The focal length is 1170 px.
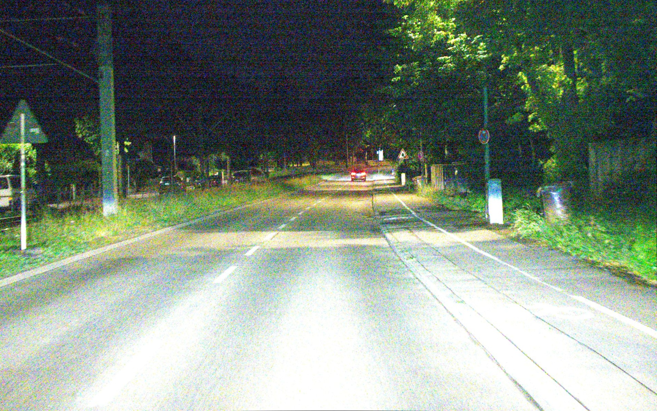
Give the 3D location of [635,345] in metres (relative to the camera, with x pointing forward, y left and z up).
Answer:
(9.42, -2.48, -1.15)

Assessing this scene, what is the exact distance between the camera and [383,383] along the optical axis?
863 cm

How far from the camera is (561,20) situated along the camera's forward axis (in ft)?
78.1

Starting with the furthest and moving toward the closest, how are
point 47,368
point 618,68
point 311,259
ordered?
point 618,68, point 311,259, point 47,368

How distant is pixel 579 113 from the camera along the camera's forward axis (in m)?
27.6

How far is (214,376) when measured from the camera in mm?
8929

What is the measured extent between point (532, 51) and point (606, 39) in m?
3.57

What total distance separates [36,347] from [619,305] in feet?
19.3

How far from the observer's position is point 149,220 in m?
32.3

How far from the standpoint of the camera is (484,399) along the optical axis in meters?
7.99

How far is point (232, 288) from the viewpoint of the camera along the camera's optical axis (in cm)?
1567

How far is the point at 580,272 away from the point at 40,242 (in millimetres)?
10248

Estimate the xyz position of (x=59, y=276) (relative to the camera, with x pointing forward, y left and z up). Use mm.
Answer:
(17560, 4001, -1116)

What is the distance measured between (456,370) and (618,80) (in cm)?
1869

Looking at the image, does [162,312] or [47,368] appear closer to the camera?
[47,368]

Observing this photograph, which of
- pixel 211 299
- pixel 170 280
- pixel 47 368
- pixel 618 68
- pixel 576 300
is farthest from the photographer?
pixel 618 68

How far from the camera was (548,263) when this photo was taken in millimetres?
17745

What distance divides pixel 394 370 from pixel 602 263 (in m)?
8.78

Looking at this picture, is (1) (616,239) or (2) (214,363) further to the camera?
(1) (616,239)

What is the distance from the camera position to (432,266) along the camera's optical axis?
58.8 feet

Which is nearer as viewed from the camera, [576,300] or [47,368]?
[47,368]

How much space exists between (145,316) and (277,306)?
1.65 meters

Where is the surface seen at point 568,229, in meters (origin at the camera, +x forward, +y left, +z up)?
(22.51, -4.65, -0.54)
